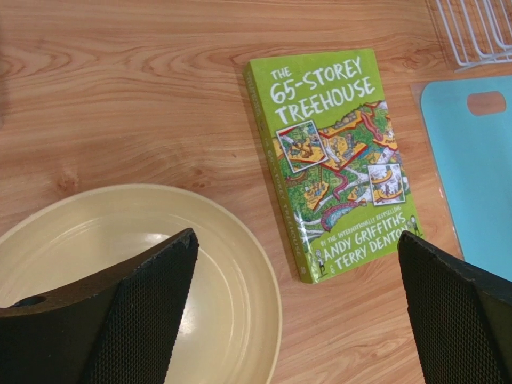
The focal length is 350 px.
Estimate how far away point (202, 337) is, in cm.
25.3
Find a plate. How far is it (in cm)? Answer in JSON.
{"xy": [93, 230], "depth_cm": 23.5}
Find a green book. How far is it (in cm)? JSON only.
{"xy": [316, 92], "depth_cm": 31.4}
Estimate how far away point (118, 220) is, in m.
0.24
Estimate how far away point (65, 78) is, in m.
0.25
